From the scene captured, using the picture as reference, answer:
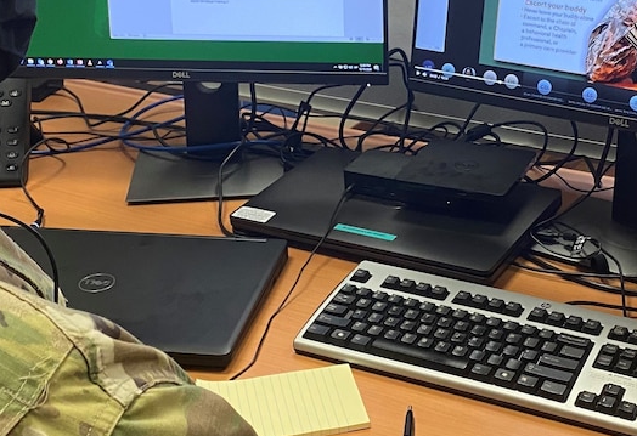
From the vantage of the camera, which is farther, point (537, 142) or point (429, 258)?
point (537, 142)

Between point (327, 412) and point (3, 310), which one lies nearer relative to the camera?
point (3, 310)

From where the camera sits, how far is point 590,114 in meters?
1.32

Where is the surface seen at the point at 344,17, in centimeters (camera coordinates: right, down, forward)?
(3, -26, 148)

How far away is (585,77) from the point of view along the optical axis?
1.32m

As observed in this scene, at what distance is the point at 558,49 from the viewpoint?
1332 mm

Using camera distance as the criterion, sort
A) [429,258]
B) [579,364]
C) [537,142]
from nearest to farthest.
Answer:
[579,364]
[429,258]
[537,142]

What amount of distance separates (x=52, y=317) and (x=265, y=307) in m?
0.62

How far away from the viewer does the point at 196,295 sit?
1.28 m

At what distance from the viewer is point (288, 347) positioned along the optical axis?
1.21 m

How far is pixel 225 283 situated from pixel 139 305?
0.32ft

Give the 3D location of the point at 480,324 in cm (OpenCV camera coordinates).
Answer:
(17, 11, 118)

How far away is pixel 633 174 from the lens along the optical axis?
1372 millimetres

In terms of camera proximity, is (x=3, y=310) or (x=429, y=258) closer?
(x=3, y=310)

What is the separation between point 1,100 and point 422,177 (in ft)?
2.20

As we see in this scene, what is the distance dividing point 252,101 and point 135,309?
620 millimetres

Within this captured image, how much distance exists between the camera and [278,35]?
1519mm

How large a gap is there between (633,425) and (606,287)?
0.95 ft

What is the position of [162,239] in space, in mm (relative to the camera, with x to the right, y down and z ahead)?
(-187, 26, 1403)

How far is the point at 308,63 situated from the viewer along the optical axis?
1521 mm

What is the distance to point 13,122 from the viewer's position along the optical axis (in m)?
1.69

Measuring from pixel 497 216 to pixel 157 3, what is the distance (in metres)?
0.55

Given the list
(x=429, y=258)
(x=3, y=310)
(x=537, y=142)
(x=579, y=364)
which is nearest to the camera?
(x=3, y=310)
